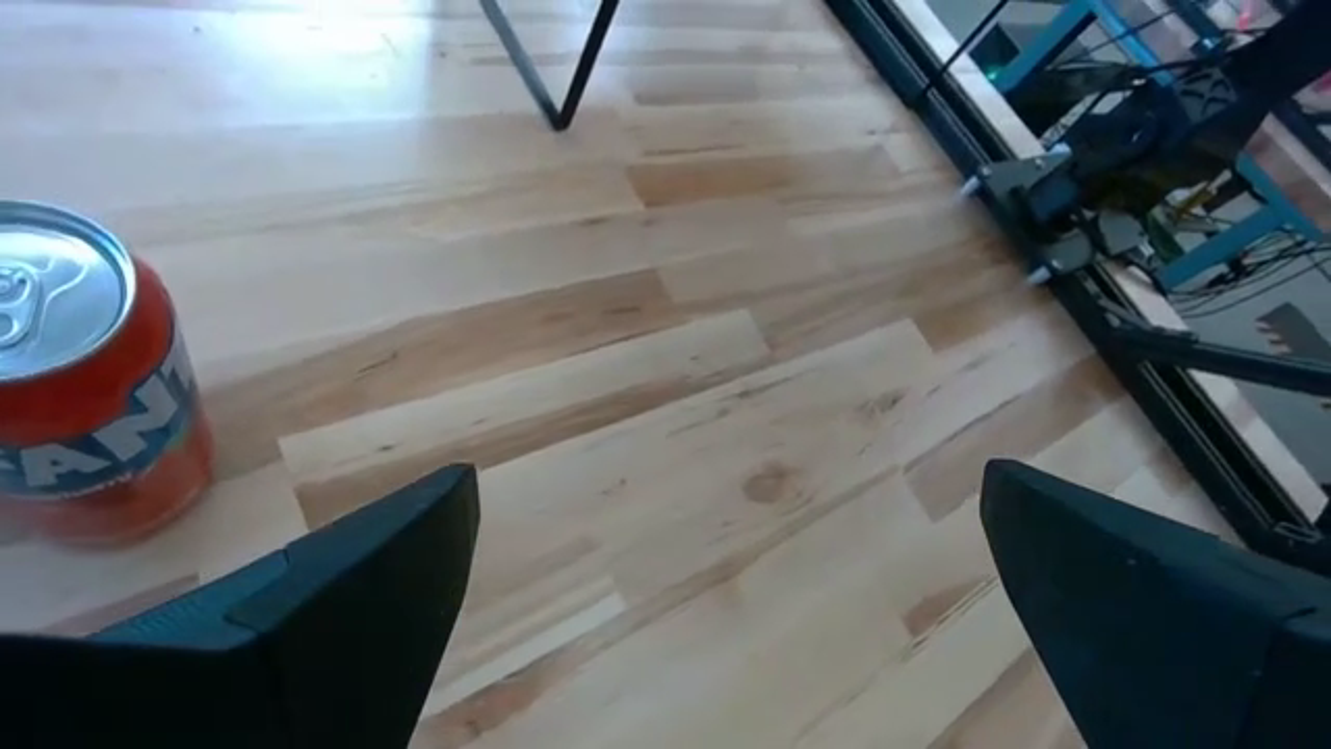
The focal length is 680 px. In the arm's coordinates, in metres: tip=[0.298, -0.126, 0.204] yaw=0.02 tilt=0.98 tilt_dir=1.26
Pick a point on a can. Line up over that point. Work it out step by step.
Can: pixel (105, 425)
Where the gripper would land: (465, 674)
Error right in the image ≈ -0.123 m
Error up in the image ≈ 0.043 m
Image right, in the arm's axes = (cos(yaw), sin(yaw)) = (cos(0.02), sin(0.02)) = (1.000, 0.020)
Image up, in the arm's axes = (-sin(yaw), cos(yaw)) = (-0.020, 1.000)
Move = error right × image right + error up × image up = -0.123 × (1.000, 0.020) + 0.043 × (-0.020, 1.000) = (-0.124, 0.041) m
Goal = tip + move = (0.298, -0.126) + (-0.124, 0.041) = (0.174, -0.085) m
Length of the move = √((-0.124)² + 0.041²) = 0.131 m
Lined up before moving (within 0.02 m)? 0.131 ≥ 0.02, so no
